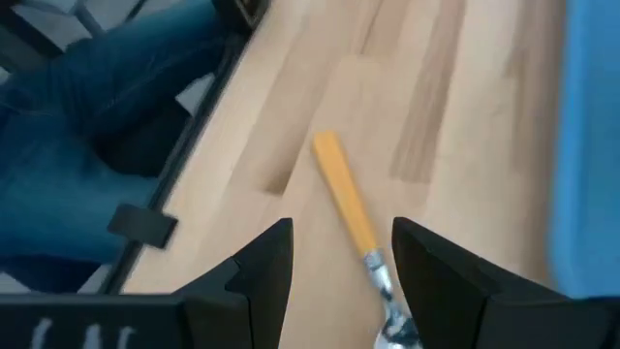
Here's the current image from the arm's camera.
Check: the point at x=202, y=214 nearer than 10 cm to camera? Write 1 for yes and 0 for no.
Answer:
0
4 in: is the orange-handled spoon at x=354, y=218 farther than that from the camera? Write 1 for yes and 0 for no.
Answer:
1
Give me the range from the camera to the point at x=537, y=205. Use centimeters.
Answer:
Approximately 17.4 cm
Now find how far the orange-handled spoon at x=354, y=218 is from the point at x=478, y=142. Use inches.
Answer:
Approximately 3.6 in
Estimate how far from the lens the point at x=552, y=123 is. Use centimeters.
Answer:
Approximately 19.1 cm
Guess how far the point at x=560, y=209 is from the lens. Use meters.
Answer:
Approximately 0.162 m
